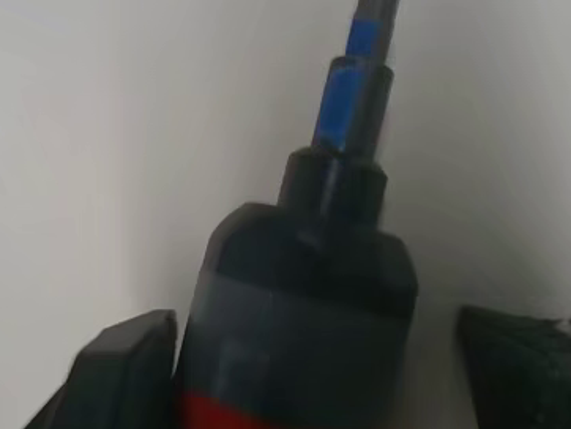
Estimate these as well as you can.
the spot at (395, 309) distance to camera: 86 mm
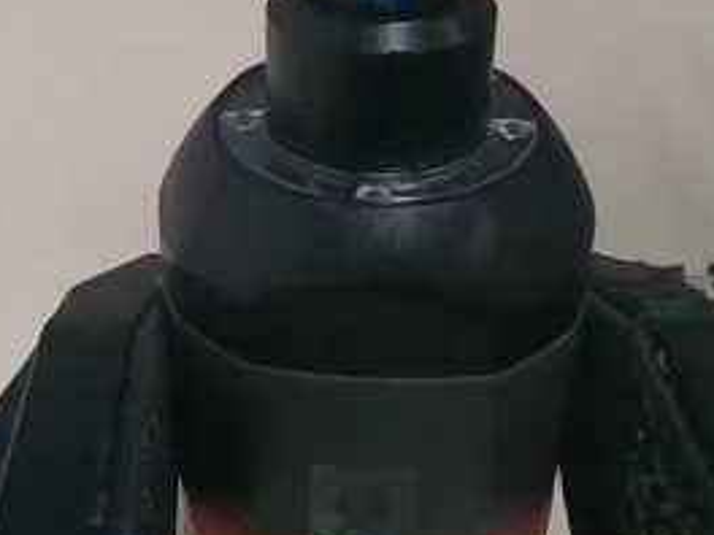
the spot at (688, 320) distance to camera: 80 mm
